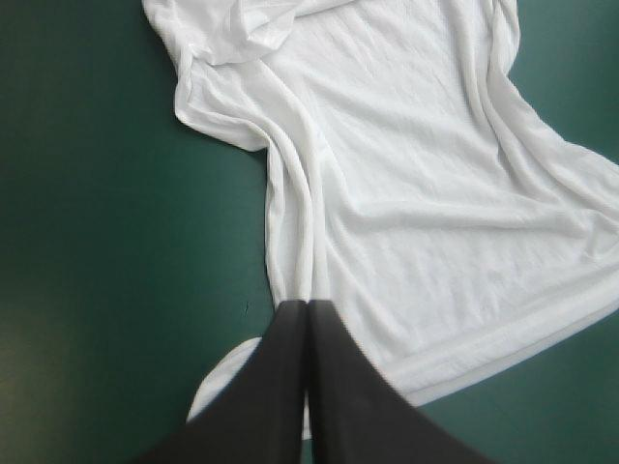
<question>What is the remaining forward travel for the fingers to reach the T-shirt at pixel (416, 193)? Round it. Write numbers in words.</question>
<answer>Twenty-seven centimetres</answer>
